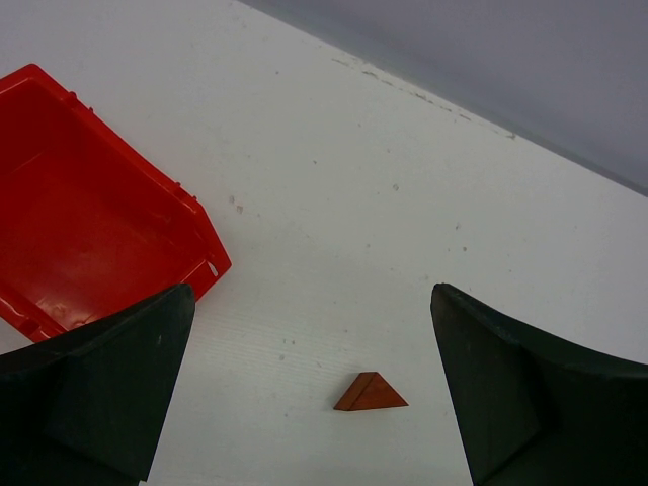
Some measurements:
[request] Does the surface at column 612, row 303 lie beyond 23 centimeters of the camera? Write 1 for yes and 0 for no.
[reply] 1
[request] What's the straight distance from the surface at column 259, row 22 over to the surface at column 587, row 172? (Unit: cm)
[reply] 54.6 centimeters
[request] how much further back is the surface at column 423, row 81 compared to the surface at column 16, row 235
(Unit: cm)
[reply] 25.7 centimeters
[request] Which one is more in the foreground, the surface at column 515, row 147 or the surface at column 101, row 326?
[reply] the surface at column 101, row 326
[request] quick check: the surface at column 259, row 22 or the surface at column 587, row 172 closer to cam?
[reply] the surface at column 259, row 22
